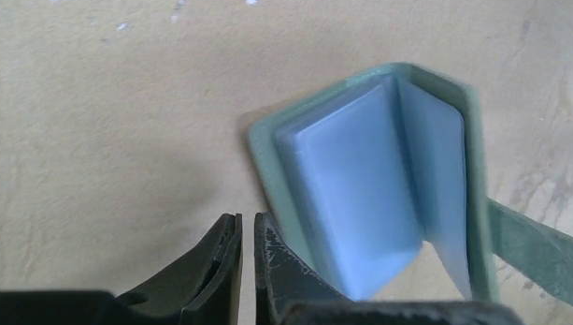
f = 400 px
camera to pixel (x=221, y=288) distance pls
85 millimeters.
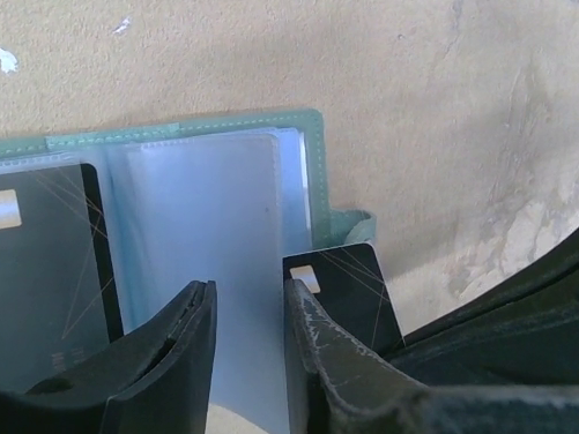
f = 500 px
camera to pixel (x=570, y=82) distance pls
273 millimeters.
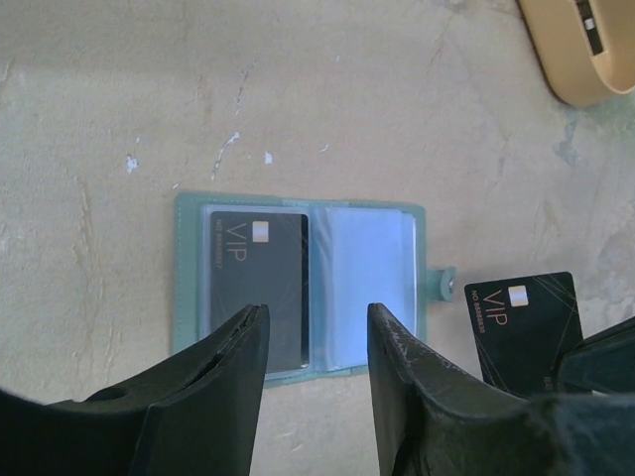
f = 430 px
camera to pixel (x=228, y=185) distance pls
234 millimeters.
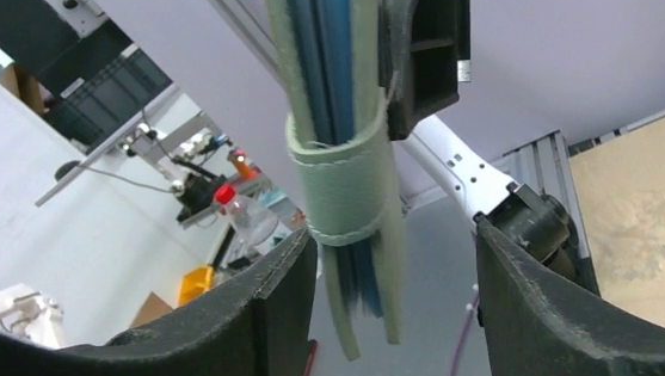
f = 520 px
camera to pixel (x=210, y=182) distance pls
1718 millimeters.
